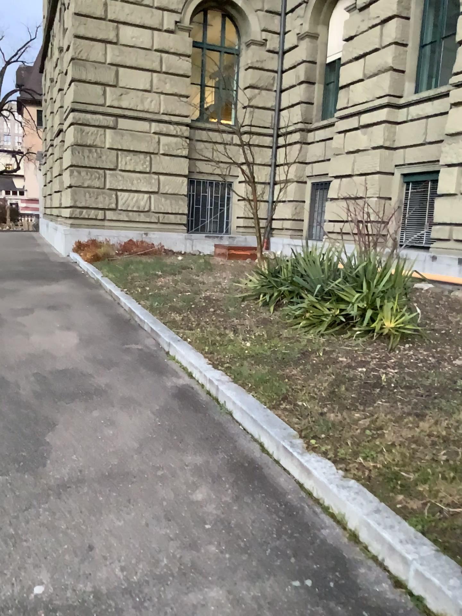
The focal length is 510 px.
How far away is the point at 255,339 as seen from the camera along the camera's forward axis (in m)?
4.78

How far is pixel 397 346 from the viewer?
454 cm

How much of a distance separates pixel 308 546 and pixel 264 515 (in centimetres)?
27

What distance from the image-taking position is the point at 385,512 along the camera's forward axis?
6.92 ft

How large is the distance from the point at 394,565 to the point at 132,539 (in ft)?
3.34

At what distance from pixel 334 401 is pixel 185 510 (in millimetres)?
1320

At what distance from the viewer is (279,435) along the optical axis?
2.82m

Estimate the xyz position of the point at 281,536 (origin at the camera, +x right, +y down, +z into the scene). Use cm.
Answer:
(21, 98, 212)

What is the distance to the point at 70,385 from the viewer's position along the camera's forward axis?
3752 mm

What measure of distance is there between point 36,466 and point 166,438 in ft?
2.39

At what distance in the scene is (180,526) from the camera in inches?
84.9

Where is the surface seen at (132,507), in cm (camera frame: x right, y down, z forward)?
(-44, 92, 228)

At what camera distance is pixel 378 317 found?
5.00 m

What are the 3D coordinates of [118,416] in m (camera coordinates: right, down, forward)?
(-0.72, 0.74, 3.26)

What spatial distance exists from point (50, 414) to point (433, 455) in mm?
2266

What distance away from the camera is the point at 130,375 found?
13.2ft

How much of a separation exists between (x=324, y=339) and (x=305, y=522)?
2.70 metres

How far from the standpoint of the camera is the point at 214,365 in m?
4.07
